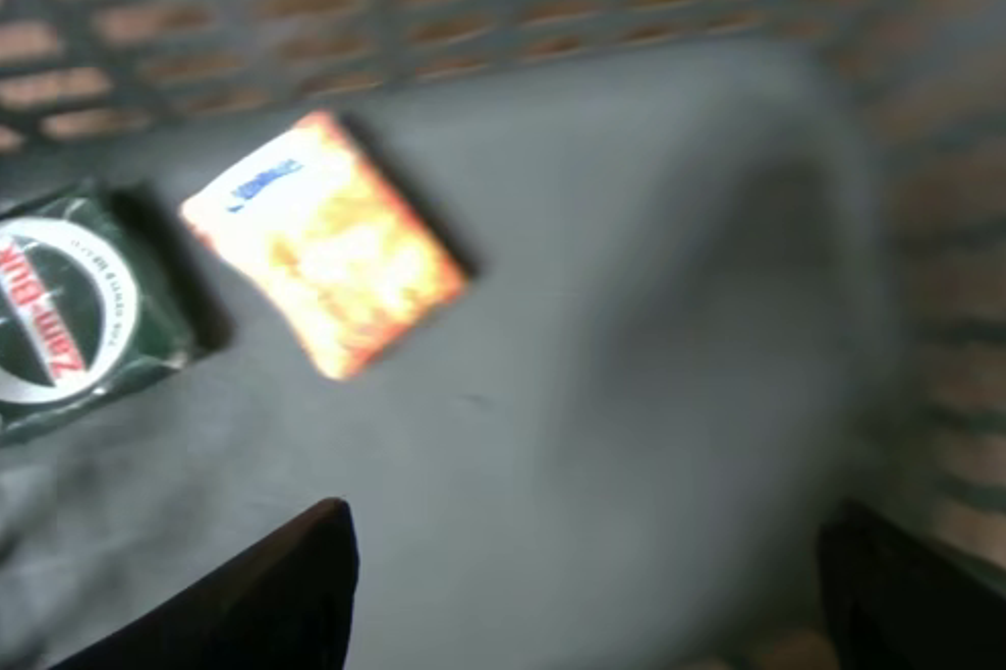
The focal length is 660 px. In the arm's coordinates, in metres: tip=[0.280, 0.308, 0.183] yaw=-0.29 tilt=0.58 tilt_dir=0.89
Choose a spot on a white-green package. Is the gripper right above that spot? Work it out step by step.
White-green package: at (60, 332)
Going straight down, the gripper lands at: (481, 425)
Error right in the image: about -0.132 m
Error up in the image: about 0.032 m
Image right, in the arm's axes = (cos(yaw), sin(yaw)) = (cos(-0.29), sin(-0.29)) = (0.958, -0.286)
Image up, in the arm's axes = (-sin(yaw), cos(yaw)) = (0.286, 0.958)
Move = error right * image right + error up * image up = -0.132 * (0.958, -0.286) + 0.032 * (0.286, 0.958) = (-0.117, 0.068) m
Goal = tip + move = (0.280, 0.308) + (-0.117, 0.068) = (0.163, 0.376) m
Distance to move = sqrt((-0.117)^2 + 0.068^2) = 0.135 m
Lined up (within 0.02 m)? 0.135 >= 0.02, so no
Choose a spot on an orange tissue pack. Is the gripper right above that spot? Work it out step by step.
Orange tissue pack: at (304, 218)
Going straight down, the gripper lands at: (481, 425)
Error right in the image: about -0.060 m
Error up in the image: about 0.069 m
Image right, in the arm's axes = (cos(yaw), sin(yaw)) = (cos(-0.29), sin(-0.29)) = (0.958, -0.286)
Image up, in the arm's axes = (-sin(yaw), cos(yaw)) = (0.286, 0.958)
Move = error right * image right + error up * image up = -0.060 * (0.958, -0.286) + 0.069 * (0.286, 0.958) = (-0.038, 0.083) m
Goal = tip + move = (0.280, 0.308) + (-0.038, 0.083) = (0.242, 0.391) m
Distance to move = sqrt((-0.038)^2 + 0.083^2) = 0.091 m
Lined up (within 0.02 m)? 0.091 >= 0.02, so no
